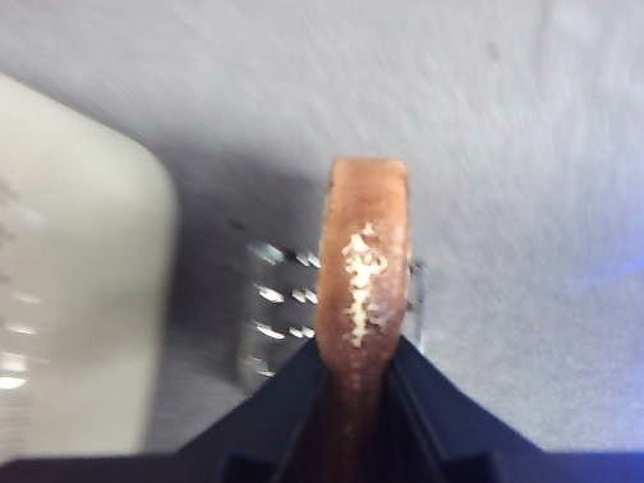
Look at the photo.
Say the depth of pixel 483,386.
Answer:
291 millimetres
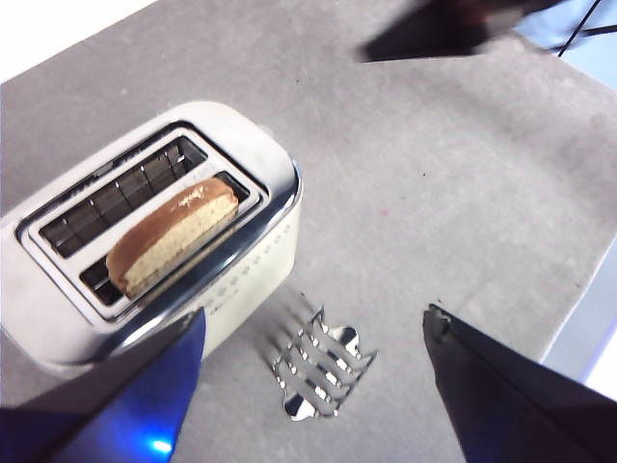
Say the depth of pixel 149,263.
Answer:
300 millimetres
